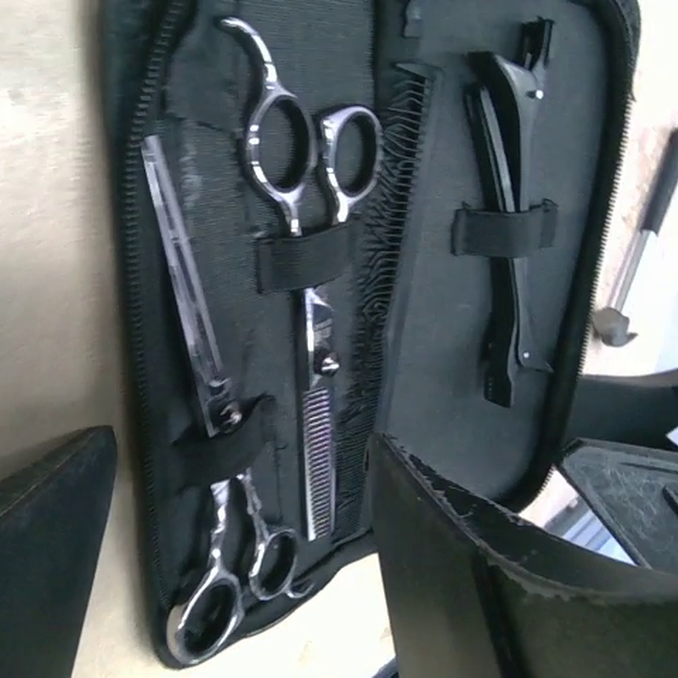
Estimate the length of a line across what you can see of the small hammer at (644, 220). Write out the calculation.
Real span ≈ 16.3 cm
Endpoints: (608, 345), (671, 132)
Span in pixels = √((671 - 608)² + (345 - 132)²) = 222 px
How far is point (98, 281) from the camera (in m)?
0.14
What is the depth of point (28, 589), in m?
0.09
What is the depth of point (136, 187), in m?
0.13
